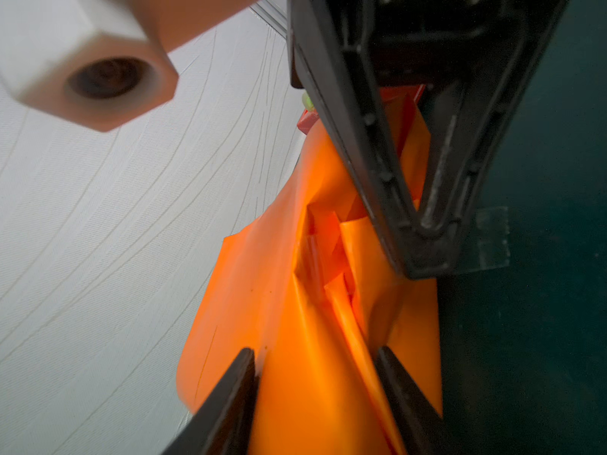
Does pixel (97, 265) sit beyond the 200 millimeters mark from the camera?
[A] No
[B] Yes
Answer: [B] Yes
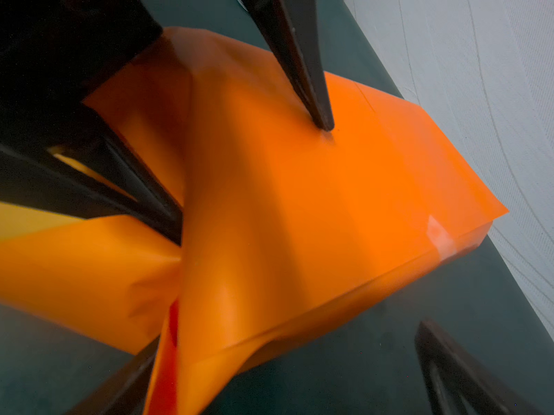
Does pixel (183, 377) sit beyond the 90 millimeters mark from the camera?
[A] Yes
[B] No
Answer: [B] No
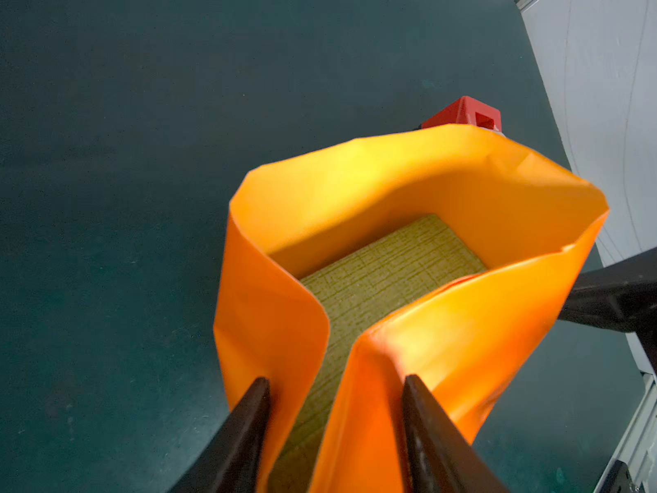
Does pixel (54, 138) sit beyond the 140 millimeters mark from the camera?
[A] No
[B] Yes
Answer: [B] Yes
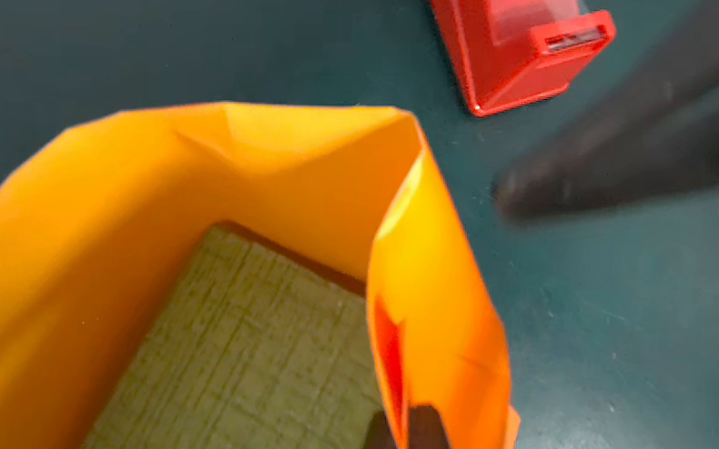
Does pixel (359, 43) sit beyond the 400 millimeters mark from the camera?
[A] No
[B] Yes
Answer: [A] No
